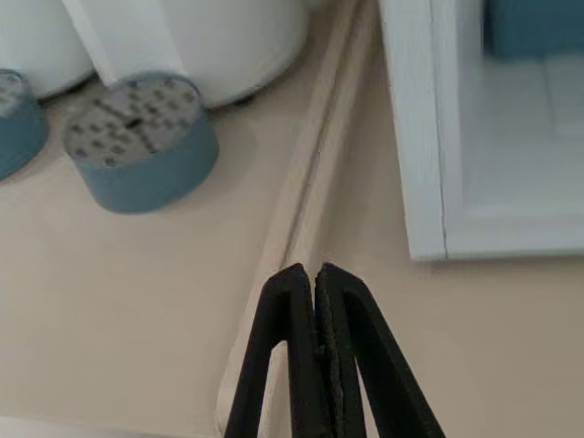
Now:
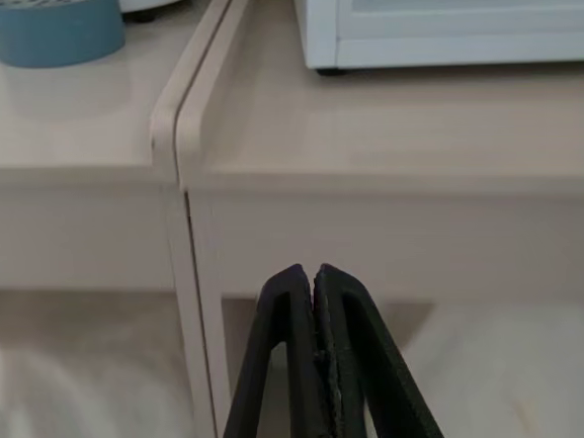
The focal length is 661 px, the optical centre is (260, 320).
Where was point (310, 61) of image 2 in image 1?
[412, 249]
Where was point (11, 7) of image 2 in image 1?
[94, 162]
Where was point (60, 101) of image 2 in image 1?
[145, 289]
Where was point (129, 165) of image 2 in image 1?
[204, 433]
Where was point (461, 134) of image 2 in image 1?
out of view
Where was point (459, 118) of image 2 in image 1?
out of view
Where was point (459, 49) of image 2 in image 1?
out of view
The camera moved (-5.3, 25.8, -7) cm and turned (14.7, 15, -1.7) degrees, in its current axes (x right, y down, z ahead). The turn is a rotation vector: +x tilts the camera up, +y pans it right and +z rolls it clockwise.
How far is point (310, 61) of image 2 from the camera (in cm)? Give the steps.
In image 1: (412, 249)
Lens distortion: small
Without the rotation = (412, 249) rotated by (-14.7, -15, 1.7) degrees = (235, 422)
Parallax in y = 422 - 61 = 361 px
Pixels from centre = 422 - 320 = 102 px
Depth = (focal length * move down - pixels from centre * move ahead) / parallax = (661 * 25.8 - 102 * (-7)) / 361 = (17053.8 - (-714)) / 361 = 17767.8 / 361 = 49.2 cm
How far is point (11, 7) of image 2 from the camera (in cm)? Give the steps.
In image 1: (94, 162)
Lens distortion: small
Without the rotation = (94, 162) rotated by (-14.7, -15, 1.7) degrees = (-97, 320)
Parallax in y = 320 - 7 = 313 px
Pixels from centre = 320 - 320 = 0 px
Depth = (focal length * move down - pixels from centre * move ahead) / parallax = (661 * 25.8 - 0 * (-7)) / 313 = (17053.8 - 0) / 313 = 17053.8 / 313 = 54.5 cm
